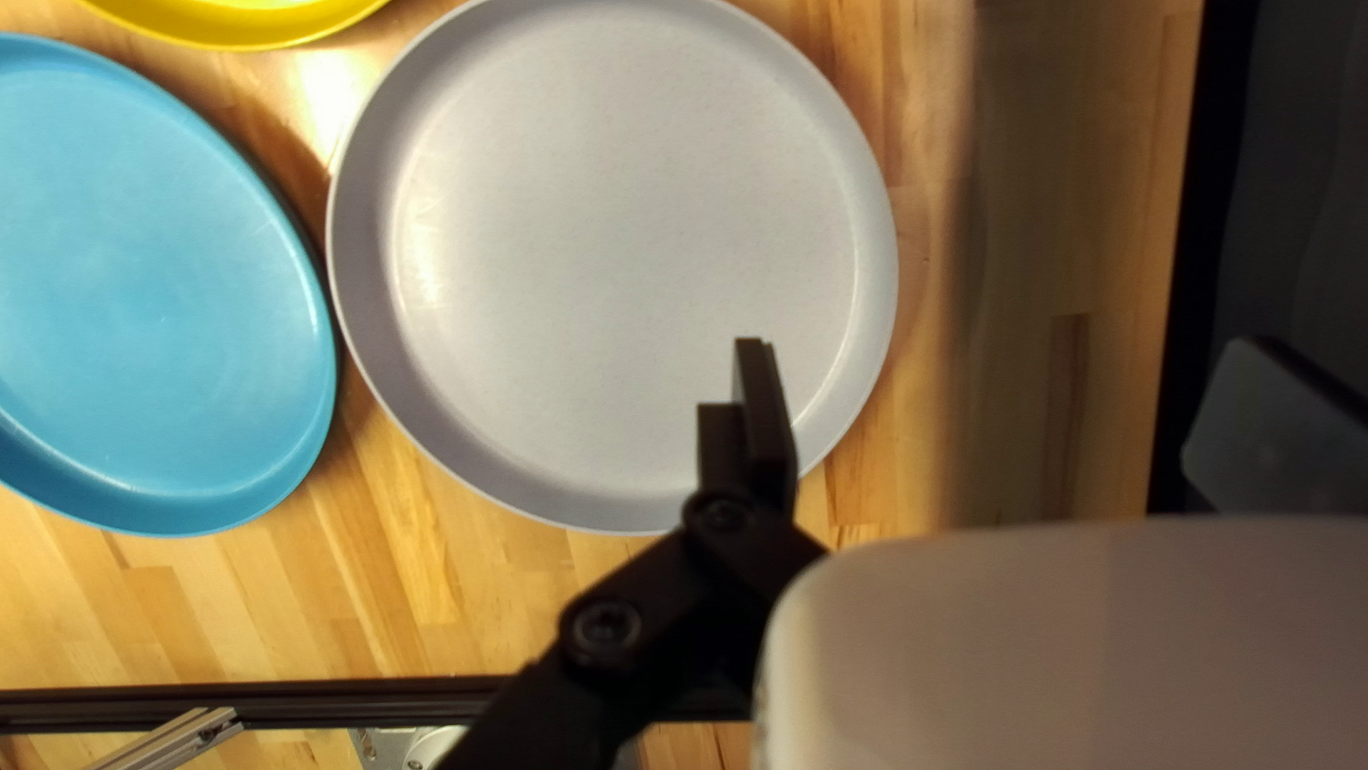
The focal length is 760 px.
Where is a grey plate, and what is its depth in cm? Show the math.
Position in the image: (610, 202)
Edges: (330, 266), (896, 266)
Size in the image = 896 − 330 = 566 px
Physical size ≈ 24.9 cm
Distance = focal length × physical size ÷ size in the image = 760 × 24.9 ÷ 566 = 33.4 cm
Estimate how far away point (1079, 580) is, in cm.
7.3
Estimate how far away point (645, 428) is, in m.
0.379
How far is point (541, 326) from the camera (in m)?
0.363
